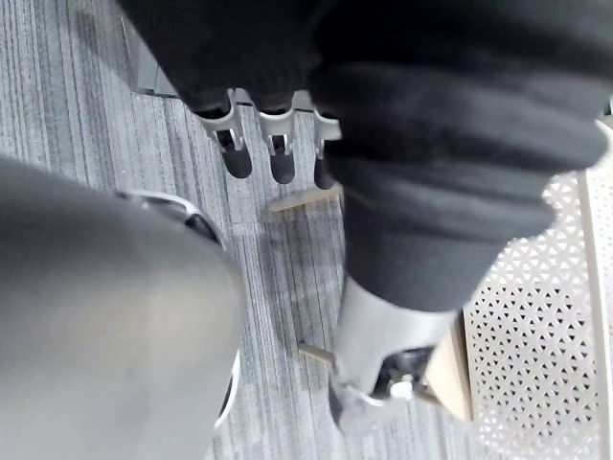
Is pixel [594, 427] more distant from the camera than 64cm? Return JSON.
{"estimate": false}
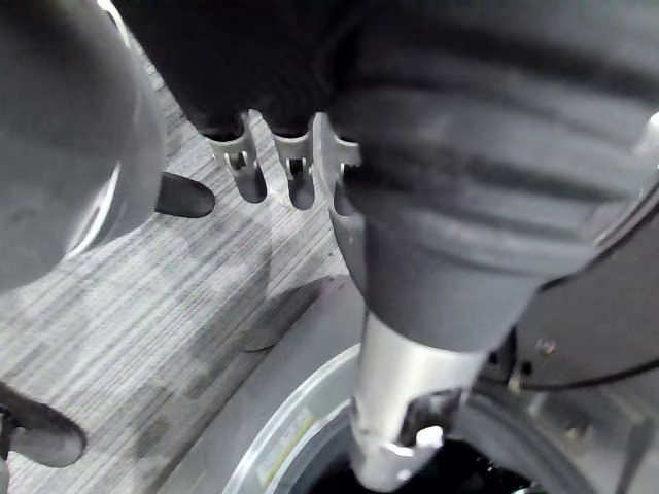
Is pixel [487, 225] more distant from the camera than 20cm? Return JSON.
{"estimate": false}
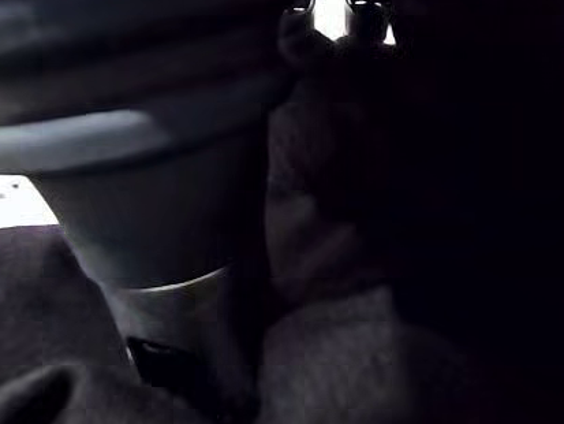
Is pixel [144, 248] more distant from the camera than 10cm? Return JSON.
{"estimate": false}
